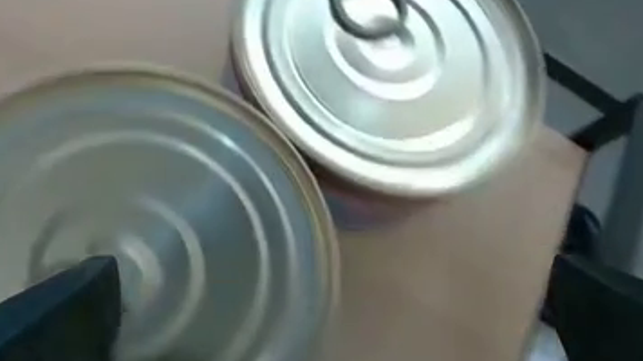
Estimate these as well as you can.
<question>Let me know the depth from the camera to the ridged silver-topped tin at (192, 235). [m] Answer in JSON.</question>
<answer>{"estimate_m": 0.121}</answer>
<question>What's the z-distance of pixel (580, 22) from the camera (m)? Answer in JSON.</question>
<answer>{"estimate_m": 1.721}</answer>
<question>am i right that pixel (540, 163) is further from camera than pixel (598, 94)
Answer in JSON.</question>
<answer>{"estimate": false}</answer>
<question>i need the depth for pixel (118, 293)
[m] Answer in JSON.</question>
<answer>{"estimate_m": 0.102}</answer>
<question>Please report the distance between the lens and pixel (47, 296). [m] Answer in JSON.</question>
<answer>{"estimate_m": 0.082}</answer>
